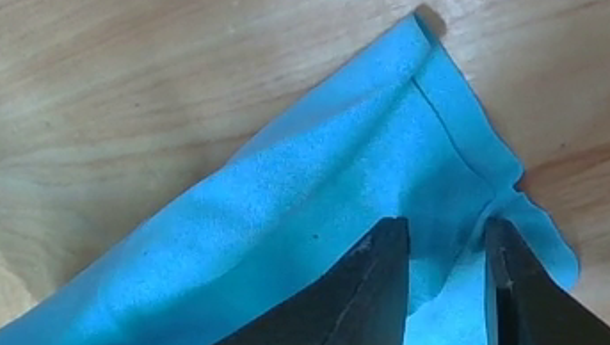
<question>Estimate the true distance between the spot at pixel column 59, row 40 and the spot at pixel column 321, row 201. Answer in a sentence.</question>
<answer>From the spot at pixel column 59, row 40 to the spot at pixel column 321, row 201 it is 6.7 cm.</answer>
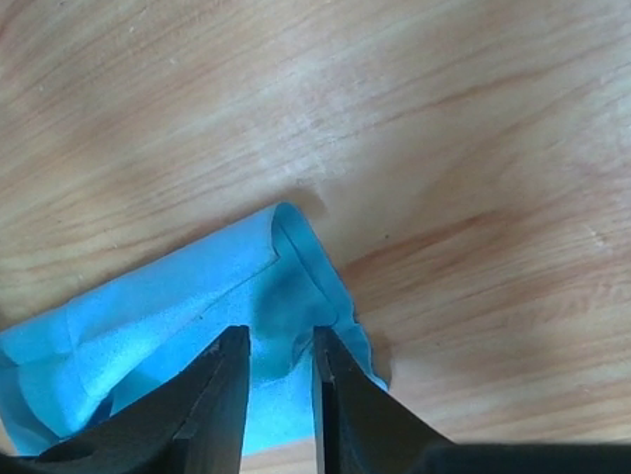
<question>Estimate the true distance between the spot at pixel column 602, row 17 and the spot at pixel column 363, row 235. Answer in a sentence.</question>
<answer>From the spot at pixel column 602, row 17 to the spot at pixel column 363, row 235 it is 6.1 cm.</answer>
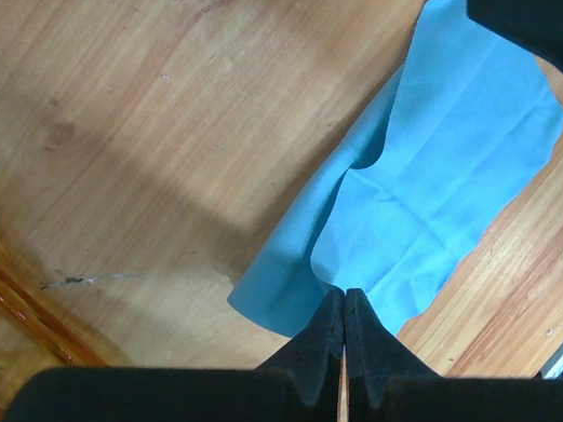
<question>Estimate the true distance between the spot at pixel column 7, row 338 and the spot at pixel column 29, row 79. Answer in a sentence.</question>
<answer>From the spot at pixel column 7, row 338 to the spot at pixel column 29, row 79 it is 7.4 cm.</answer>
